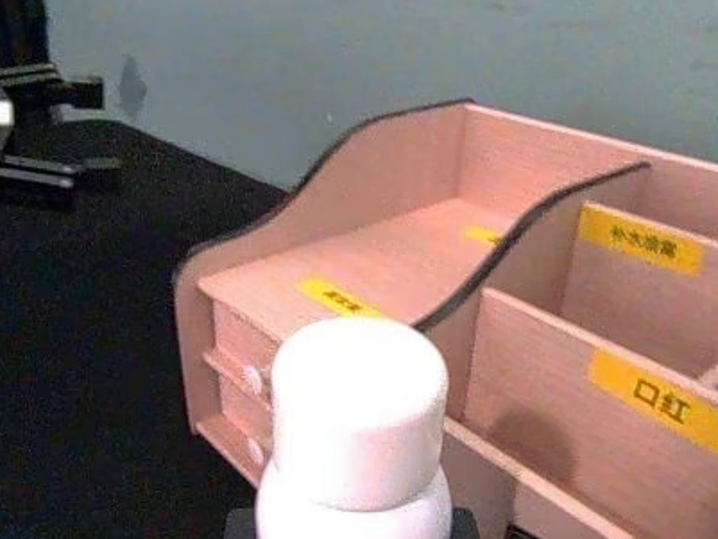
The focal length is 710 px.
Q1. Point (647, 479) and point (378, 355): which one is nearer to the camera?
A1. point (378, 355)

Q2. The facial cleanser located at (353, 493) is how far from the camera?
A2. 123 mm

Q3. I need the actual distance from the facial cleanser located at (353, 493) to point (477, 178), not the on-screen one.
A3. 297 mm

